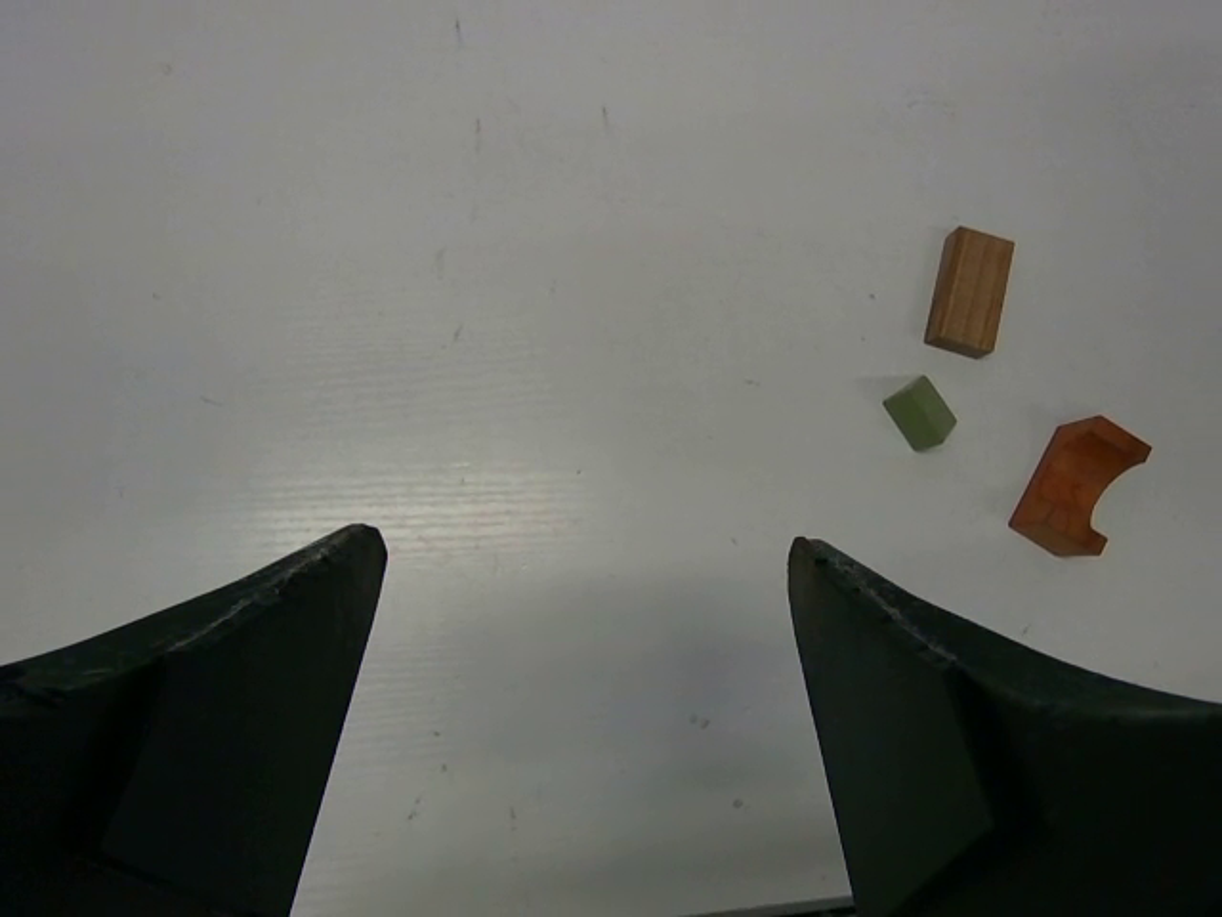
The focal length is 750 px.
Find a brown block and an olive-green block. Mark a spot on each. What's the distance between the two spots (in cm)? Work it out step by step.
Brown block: at (969, 295), depth ≈ 36.4 cm
Olive-green block: at (919, 409), depth ≈ 35.9 cm
Offset across the image ≈ 6.3 cm
Depth offset = 36.4 − 35.9 = 0.5 cm
Straight-line distance = √(offset across the image² + depth offset²) = √(6.3² + 0.5²) = 6.3 cm
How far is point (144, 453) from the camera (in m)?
0.335
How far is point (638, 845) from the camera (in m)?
0.329
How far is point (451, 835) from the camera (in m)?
0.324
